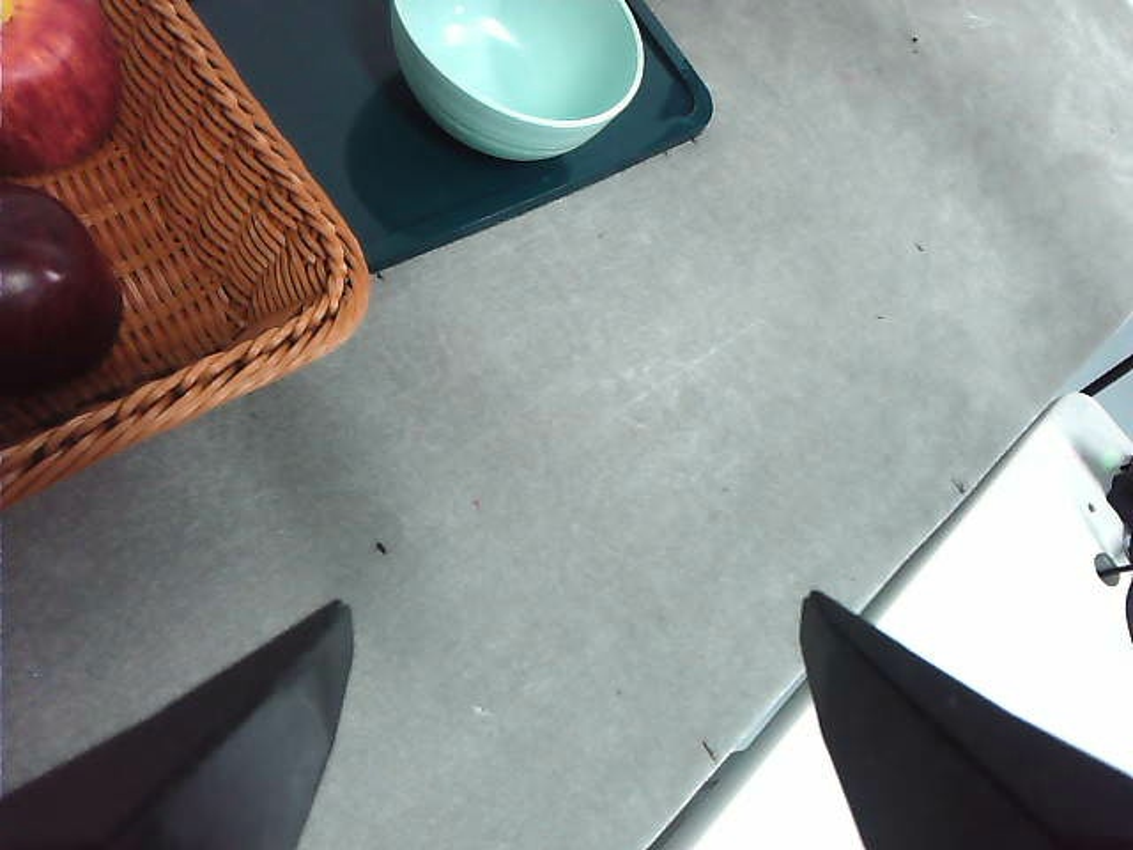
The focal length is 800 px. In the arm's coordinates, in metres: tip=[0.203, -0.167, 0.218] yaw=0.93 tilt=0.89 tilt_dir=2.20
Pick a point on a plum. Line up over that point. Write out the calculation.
Plum: pixel (52, 293)
Going straight down, the gripper lands at: (395, 750)
Gap right in the picture ≈ -0.123 m
Gap up in the picture ≈ 0.117 m
Picture right, in the arm's axes = (cos(yaw), sin(yaw)) = (cos(0.93), sin(0.93)) = (0.598, 0.802)
Picture up, in the arm's axes = (-sin(yaw), cos(yaw)) = (-0.802, 0.598)
Move = gap right × picture right + gap up × picture up = -0.123 × (0.598, 0.802) + 0.117 × (-0.802, 0.598) = (-0.167, -0.029) m
Goal = tip + move = (0.203, -0.167) + (-0.167, -0.029) = (0.036, -0.196) m
Distance to move = √((-0.167)² + (-0.029)²) = 0.169 m
Lined up to begin with (within 0.02 m)? 0.169 ≥ 0.02, so no
